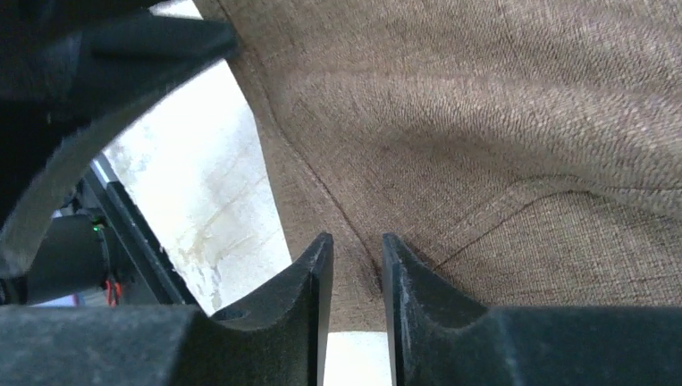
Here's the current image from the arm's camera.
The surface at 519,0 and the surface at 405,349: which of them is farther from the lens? surface at 519,0
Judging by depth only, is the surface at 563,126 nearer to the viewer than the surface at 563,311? no
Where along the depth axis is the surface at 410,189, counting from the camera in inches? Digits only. 5.9
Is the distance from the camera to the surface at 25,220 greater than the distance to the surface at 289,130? no
